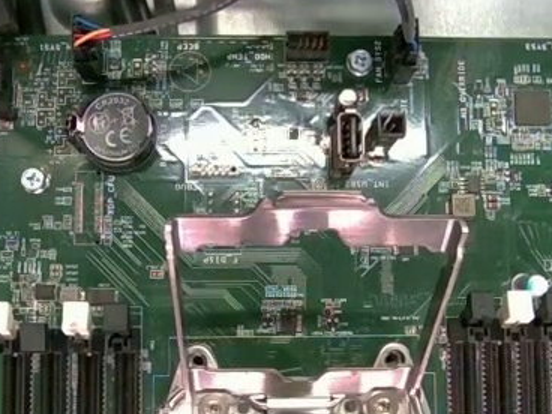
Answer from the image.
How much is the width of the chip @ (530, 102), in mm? 11 mm.
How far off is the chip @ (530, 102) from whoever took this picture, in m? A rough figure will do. 0.18 m.
